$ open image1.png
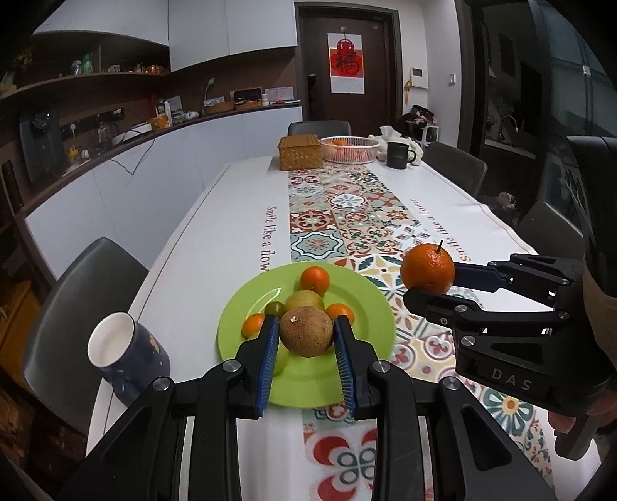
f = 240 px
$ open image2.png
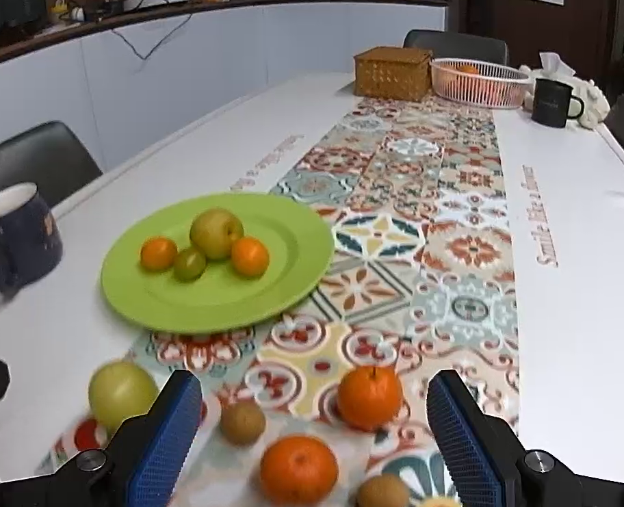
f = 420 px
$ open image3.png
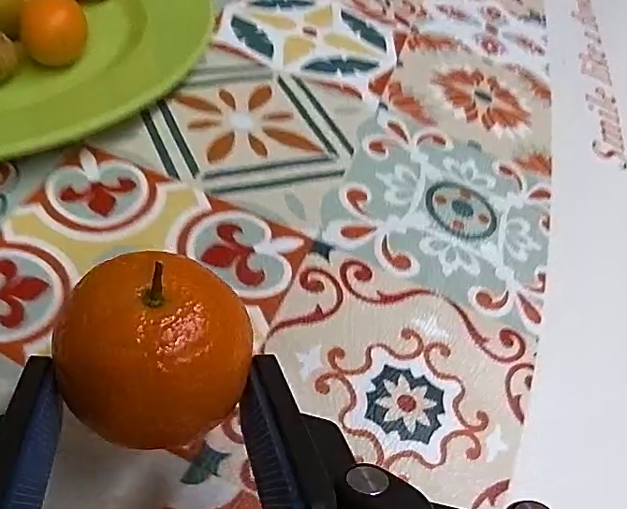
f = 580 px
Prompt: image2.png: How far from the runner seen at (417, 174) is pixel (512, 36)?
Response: That's roughly 78.8 inches.

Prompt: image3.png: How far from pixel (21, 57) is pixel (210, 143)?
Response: Somewhere around 4.1 inches.

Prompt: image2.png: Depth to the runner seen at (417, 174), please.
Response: Depth: 21.9 inches.

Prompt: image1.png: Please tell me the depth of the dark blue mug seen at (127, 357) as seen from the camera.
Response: It's 6.9 inches away.

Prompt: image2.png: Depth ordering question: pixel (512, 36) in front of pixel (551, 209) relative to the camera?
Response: No

